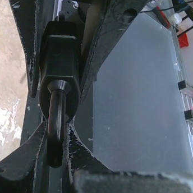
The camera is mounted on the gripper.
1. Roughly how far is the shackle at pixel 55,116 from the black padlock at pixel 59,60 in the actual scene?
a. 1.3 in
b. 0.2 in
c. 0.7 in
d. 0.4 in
a.
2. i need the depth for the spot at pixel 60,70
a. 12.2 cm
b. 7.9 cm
a.
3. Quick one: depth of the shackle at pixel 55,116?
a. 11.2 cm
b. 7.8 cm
a.
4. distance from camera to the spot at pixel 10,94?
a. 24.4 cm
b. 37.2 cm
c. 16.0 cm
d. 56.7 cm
b.
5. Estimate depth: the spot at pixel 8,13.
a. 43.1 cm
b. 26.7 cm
a.
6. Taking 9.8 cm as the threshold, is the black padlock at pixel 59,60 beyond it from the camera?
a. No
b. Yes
b.
